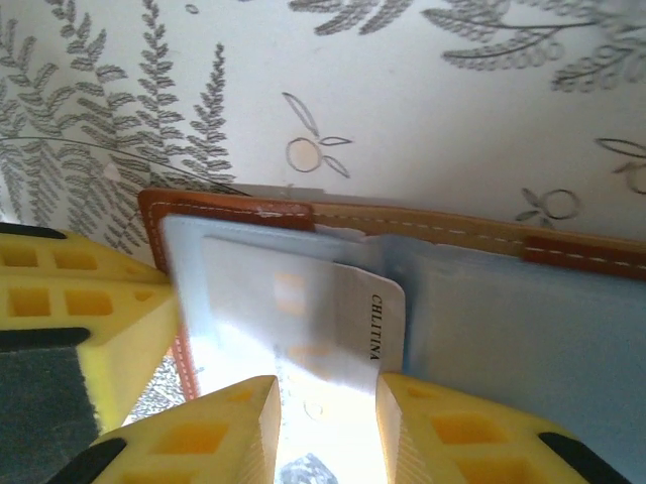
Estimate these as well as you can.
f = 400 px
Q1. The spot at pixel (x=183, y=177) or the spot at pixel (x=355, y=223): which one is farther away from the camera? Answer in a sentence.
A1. In this photo, of the spot at pixel (x=183, y=177) and the spot at pixel (x=355, y=223), the more distant one is the spot at pixel (x=183, y=177).

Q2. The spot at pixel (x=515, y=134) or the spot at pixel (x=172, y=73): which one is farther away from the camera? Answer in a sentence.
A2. In this photo, of the spot at pixel (x=515, y=134) and the spot at pixel (x=172, y=73), the more distant one is the spot at pixel (x=172, y=73).

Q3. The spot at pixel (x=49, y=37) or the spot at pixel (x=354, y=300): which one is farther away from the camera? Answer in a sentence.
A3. In this photo, of the spot at pixel (x=49, y=37) and the spot at pixel (x=354, y=300), the more distant one is the spot at pixel (x=49, y=37).

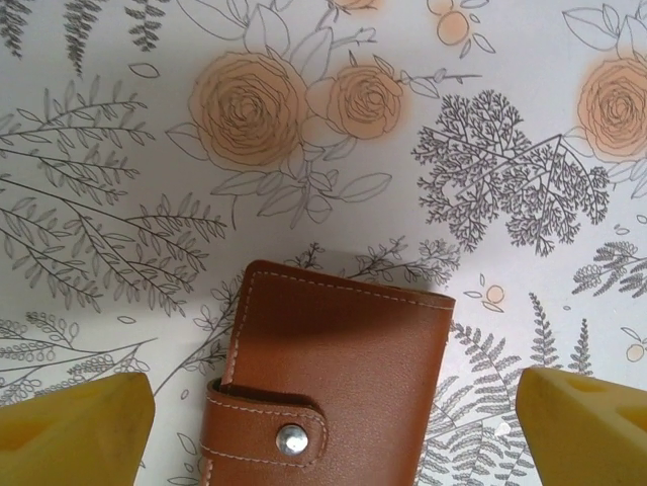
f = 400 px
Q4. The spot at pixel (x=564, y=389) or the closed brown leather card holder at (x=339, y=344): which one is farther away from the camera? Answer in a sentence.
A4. In this photo, of the spot at pixel (x=564, y=389) and the closed brown leather card holder at (x=339, y=344), the more distant one is the closed brown leather card holder at (x=339, y=344).

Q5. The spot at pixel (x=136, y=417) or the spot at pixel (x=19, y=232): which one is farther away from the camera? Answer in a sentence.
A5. In this photo, of the spot at pixel (x=136, y=417) and the spot at pixel (x=19, y=232), the more distant one is the spot at pixel (x=19, y=232).

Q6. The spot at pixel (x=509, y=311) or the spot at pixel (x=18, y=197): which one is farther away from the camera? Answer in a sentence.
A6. In this photo, of the spot at pixel (x=509, y=311) and the spot at pixel (x=18, y=197), the more distant one is the spot at pixel (x=509, y=311).

